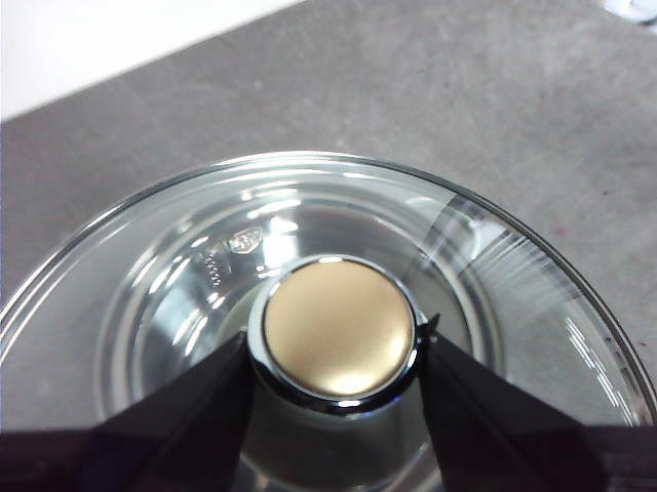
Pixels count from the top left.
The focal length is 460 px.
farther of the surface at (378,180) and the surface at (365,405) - The surface at (378,180).
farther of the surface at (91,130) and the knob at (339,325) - The surface at (91,130).
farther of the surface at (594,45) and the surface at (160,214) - The surface at (594,45).
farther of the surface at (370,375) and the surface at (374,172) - The surface at (374,172).
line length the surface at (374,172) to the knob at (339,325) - 11.2 centimetres.
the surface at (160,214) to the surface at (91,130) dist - 44.9 centimetres.
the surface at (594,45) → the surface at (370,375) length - 79.4 centimetres.
